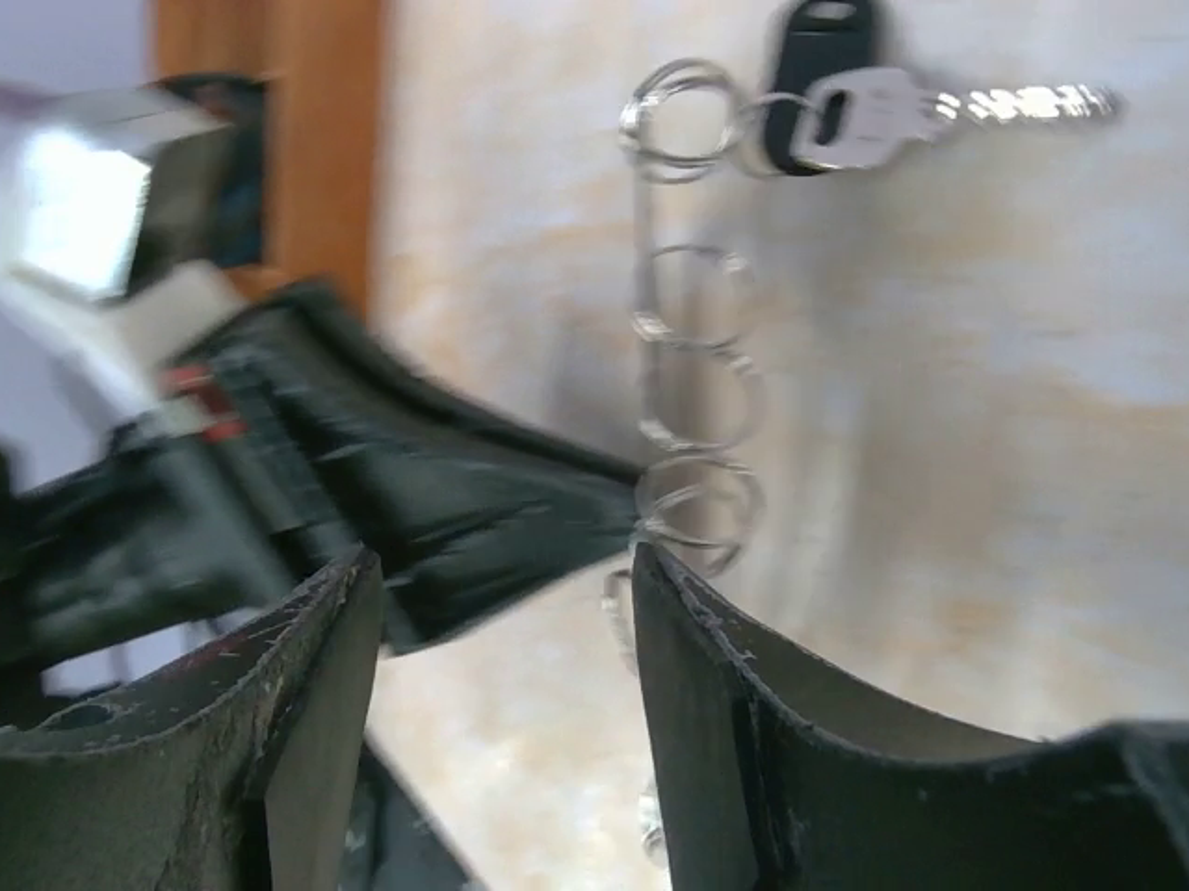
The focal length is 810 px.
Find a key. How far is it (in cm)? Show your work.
Pixel: (898, 112)
Endpoints: (798, 120), (1119, 107)
Span in the image = sqrt((1119 - 798)^2 + (120 - 107)^2) = 321 px
Physical span ≈ 6.5 cm
Distance from the camera = focal length * physical span / span in the image = 810 * 6.5 / 321 = 16.4 cm
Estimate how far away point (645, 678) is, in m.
0.136
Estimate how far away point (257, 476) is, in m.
0.199
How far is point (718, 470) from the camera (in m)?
0.219
